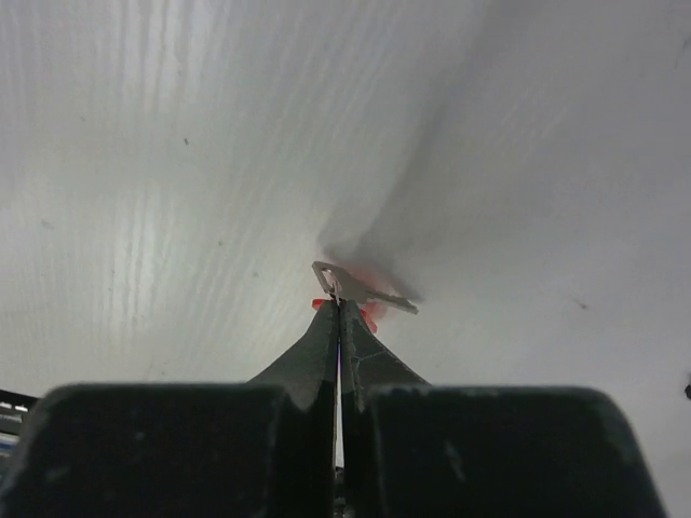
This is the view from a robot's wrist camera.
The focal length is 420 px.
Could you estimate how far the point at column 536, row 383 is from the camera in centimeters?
22.9
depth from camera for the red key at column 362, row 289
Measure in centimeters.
17.8
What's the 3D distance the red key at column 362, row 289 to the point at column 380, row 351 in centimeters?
8.1
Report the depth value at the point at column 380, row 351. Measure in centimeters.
9.8
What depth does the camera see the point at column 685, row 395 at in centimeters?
23.2
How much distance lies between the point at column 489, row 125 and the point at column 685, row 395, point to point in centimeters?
20.9
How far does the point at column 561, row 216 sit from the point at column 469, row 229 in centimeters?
3.4
